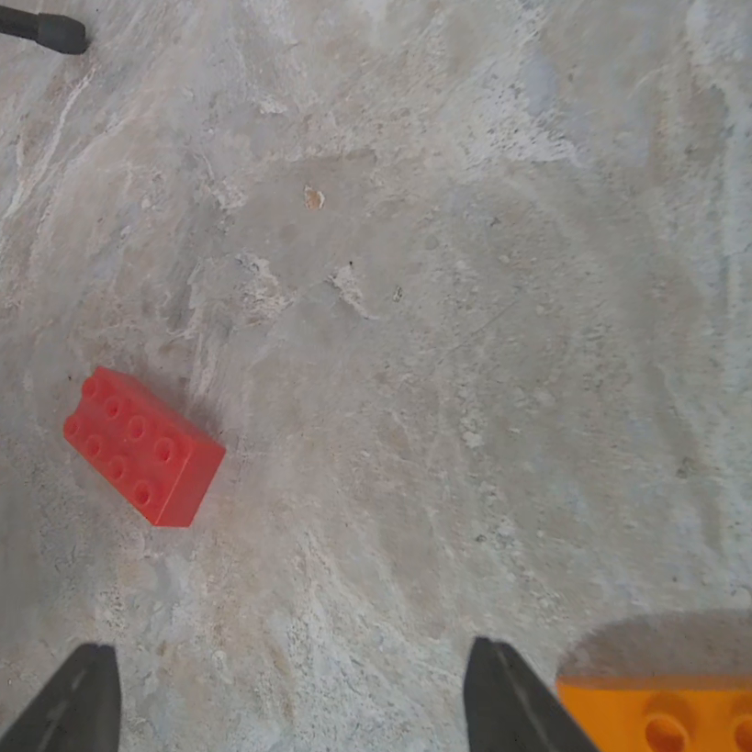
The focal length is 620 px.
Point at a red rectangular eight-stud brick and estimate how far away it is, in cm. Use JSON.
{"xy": [146, 449], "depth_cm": 22.9}
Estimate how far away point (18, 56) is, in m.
0.40
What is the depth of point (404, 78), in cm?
23.7
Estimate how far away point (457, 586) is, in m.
0.18
